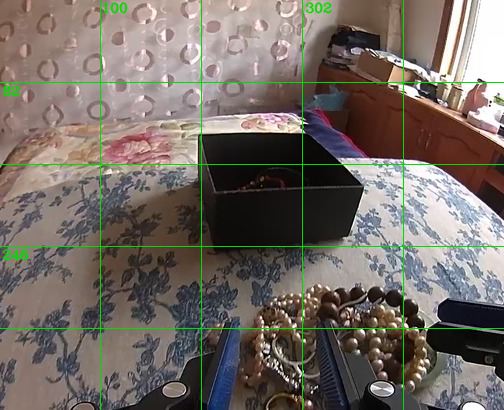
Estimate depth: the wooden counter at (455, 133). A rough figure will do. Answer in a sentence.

I'd say 122 cm.

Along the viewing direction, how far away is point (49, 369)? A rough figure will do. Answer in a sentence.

It's 15 cm away.

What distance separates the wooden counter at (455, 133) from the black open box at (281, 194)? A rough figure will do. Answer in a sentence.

It's about 140 cm.

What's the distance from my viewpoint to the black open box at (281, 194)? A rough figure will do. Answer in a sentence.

Its depth is about 23 cm.

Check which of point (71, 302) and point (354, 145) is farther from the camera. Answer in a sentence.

Point (354, 145) is further.

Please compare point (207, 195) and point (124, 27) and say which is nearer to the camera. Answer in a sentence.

Point (207, 195) is closer.

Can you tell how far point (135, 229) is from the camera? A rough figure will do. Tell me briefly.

About 27 cm.

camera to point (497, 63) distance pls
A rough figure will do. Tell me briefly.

Looks like 130 cm.

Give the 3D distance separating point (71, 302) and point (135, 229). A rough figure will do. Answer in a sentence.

I'd say 9 cm.

